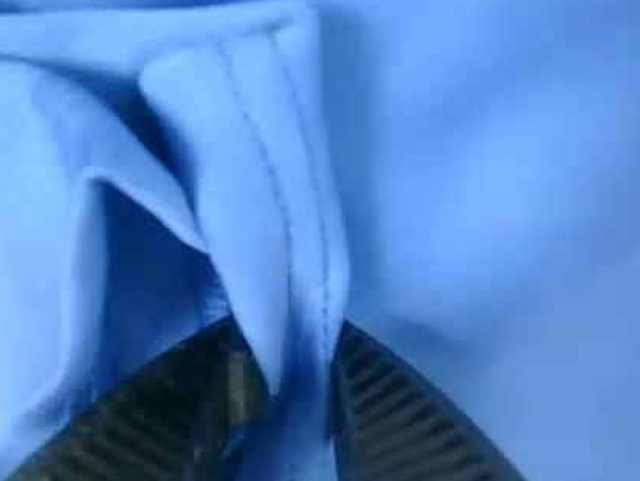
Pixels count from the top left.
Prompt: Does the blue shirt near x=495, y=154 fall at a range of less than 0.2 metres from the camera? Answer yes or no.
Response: yes

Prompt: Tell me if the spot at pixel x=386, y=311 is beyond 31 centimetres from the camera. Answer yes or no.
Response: no

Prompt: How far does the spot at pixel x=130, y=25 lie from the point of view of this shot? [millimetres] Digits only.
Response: 110

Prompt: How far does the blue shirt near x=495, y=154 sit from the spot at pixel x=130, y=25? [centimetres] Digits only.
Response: 6.6

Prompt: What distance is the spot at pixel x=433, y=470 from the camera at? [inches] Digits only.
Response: 3.6

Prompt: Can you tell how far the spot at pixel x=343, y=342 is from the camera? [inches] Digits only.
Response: 4.7

